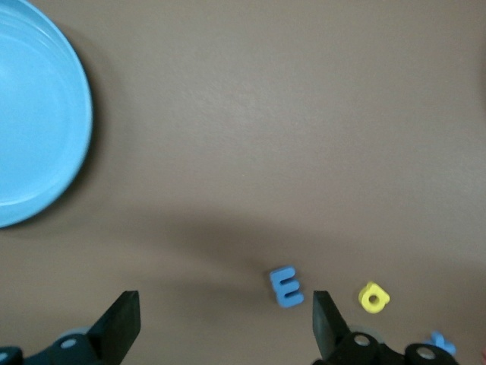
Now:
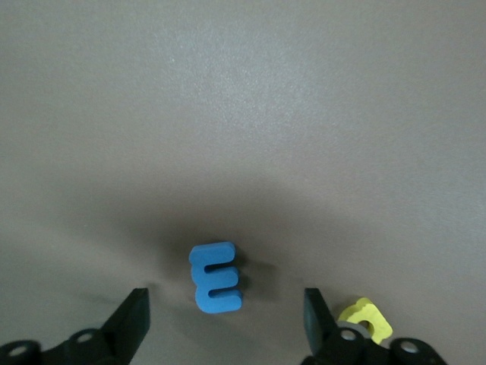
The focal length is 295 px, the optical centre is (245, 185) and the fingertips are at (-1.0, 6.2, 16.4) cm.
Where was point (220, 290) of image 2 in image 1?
[290, 293]
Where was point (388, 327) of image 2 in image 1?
[387, 295]
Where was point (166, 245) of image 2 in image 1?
[256, 273]
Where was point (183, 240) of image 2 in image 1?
[266, 267]
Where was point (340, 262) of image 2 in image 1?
[353, 264]
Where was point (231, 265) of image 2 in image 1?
[294, 278]
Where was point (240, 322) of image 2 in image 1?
[304, 310]
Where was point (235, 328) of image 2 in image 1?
[301, 313]
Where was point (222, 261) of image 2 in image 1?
[289, 277]
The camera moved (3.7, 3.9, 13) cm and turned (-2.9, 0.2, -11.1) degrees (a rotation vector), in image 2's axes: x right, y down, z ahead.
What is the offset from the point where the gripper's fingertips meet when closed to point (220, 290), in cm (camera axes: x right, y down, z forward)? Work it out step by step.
Same point in image 1: (290, 293)
Lens distortion: small
Without the rotation = (290, 293) rotated by (2.9, -0.2, 11.1) degrees = (268, 283)
Shift in x = 268 - 220 = 48 px
Pixels from centre = 268 - 245 = 23 px
Depth = (focal length * move right - pixels from centre * move ahead) / shift = (295 * 3.7 - 23 * 13) / 48 = (1091.5 - 299) / 48 = 792.5 / 48 = 16.5 cm
Right of the camera = (x - centre x) * depth / focal length = (220 - 245) * 16.5 / 295 = -1.4 cm
Down from the camera = (y - centre y) * depth / focal length = (290 - 185) * 16.5 / 295 = 5.9 cm
Offset = (right, down, depth) - fingertips = (-1.4, 5.9, 16.5) - (-1.0, 6.2, 16.4) = (-0.4, -0.3, 0.1) cm
If I closed now, would that point be between the fingertips? yes
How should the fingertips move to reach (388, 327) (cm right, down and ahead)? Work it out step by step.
Same point in image 1: (387, 295)
Lens distortion: small
Without the rotation = (387, 295) rotated by (2.9, -0.2, 11.1) degrees = (361, 303)
Shift in x = 361 - 388 = -27 px
Pixels from centre = 361 - 245 = 116 px
Depth = (focal length * move right - pixels from centre * move ahead) / shift = (295 * 3.7 - 116 * 13) / (-27) = (1091.5 - 1508) / (-27) = -416.5 / (-27) = 15.4 cm
Right of the camera ~ 7.6 cm
Down from the camera ~ 7.5 cm
Offset = (right, down, depth) - fingertips = (7.6, 7.5, 15.4) - (-1.0, 6.2, 16.4) = (8.6, 1.3, -1.0) cm
If I closed now, would that point be between the fingertips? no
